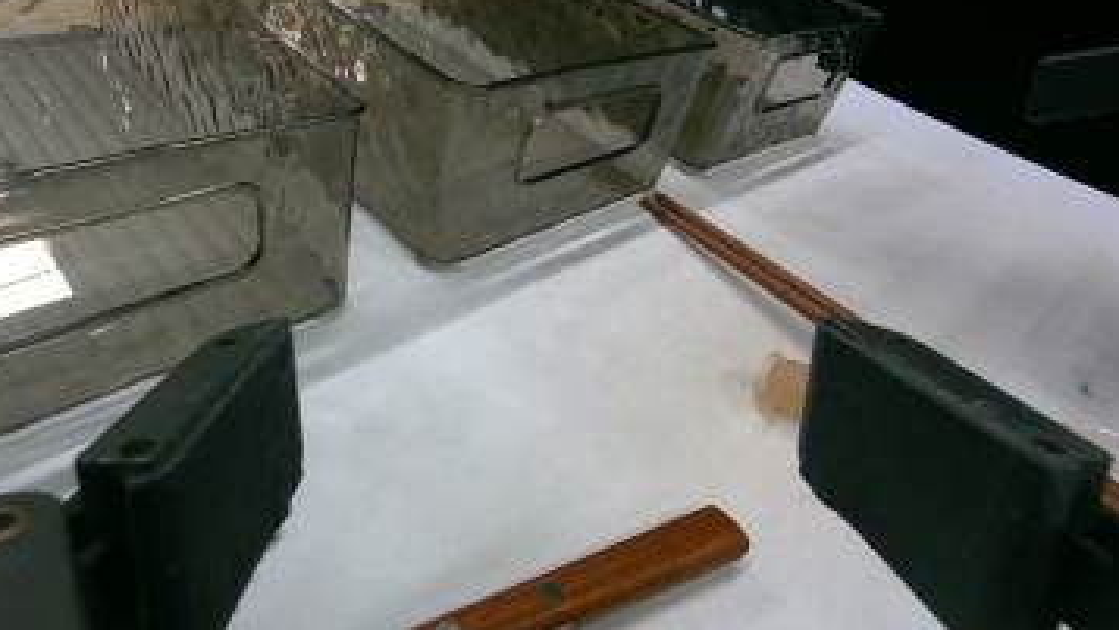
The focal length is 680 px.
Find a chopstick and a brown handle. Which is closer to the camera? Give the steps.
Chopstick: at (791, 289), depth ≈ 29.0 cm
Brown handle: at (691, 546), depth ≈ 18.1 cm
Compare the depths: 18.1 < 29.0
Closer to the camera: brown handle
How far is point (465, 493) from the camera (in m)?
0.193
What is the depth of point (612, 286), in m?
0.281
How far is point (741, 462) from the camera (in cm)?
22.2
